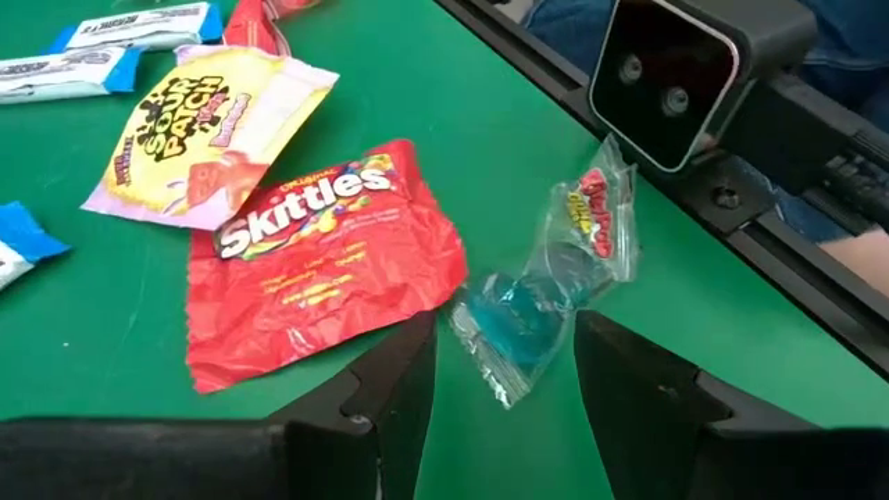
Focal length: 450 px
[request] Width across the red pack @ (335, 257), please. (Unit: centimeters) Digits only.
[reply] 8.1
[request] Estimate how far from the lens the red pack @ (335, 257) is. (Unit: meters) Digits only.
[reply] 0.132
